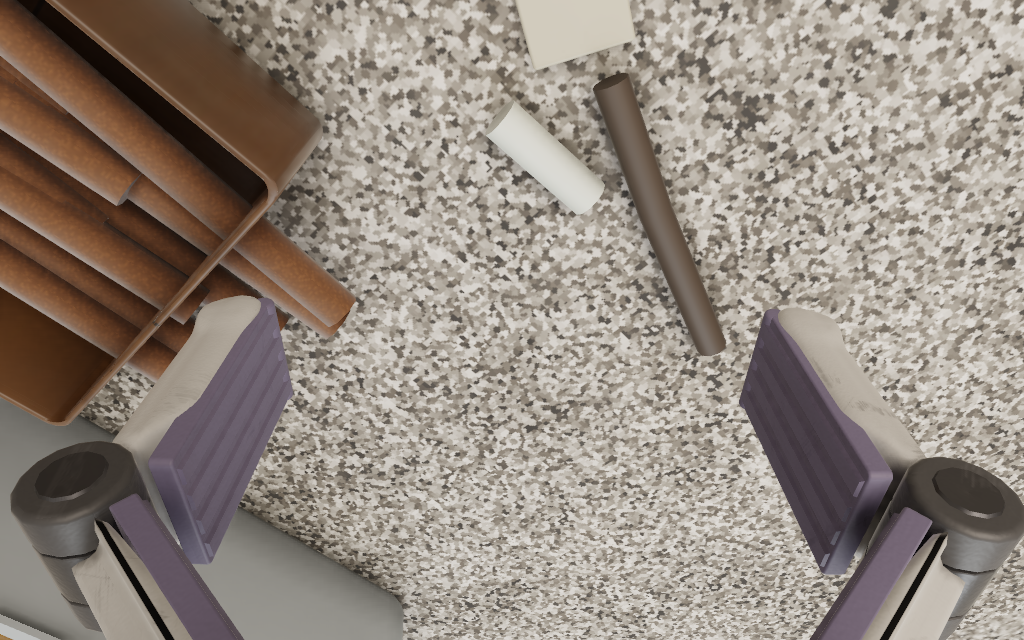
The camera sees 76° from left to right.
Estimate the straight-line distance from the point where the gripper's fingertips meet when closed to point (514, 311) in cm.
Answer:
30.4

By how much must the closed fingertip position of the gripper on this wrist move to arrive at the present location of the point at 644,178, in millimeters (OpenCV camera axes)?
(72, -85, 228)

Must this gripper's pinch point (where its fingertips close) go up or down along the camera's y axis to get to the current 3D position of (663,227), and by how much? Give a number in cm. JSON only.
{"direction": "up", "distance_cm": 6.0}

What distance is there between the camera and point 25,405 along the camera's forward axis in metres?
0.371

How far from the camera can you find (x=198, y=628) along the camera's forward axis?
7.2 cm

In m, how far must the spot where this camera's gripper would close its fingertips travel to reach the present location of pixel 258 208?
0.211

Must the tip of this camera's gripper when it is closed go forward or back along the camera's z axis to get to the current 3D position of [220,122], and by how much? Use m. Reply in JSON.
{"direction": "forward", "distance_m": 0.152}

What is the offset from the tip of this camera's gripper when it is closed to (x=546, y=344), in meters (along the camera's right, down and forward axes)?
(0.023, 0.011, 0.319)

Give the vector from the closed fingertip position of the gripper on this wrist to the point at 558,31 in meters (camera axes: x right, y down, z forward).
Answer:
(0.023, -0.155, 0.200)

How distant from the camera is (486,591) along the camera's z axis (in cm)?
61.8

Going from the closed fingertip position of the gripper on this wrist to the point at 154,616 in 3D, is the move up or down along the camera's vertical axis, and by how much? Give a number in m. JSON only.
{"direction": "down", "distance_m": 0.027}

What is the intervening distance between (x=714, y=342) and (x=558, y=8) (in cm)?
22.7

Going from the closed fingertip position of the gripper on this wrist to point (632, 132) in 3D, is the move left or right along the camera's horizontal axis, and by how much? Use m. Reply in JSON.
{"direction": "right", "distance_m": 0.063}

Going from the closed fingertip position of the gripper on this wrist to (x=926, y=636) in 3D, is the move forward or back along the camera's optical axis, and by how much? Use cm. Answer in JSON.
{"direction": "back", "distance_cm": 5.5}

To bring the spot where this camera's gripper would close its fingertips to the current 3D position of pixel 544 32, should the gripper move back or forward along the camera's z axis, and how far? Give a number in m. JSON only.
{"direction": "forward", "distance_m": 0.201}

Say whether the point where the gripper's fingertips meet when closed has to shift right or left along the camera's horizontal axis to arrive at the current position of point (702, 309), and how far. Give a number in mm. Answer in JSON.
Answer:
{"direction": "right", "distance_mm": 119}

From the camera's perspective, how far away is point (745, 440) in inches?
19.92

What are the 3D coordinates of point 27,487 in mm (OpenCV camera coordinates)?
(-64, 22, 87)
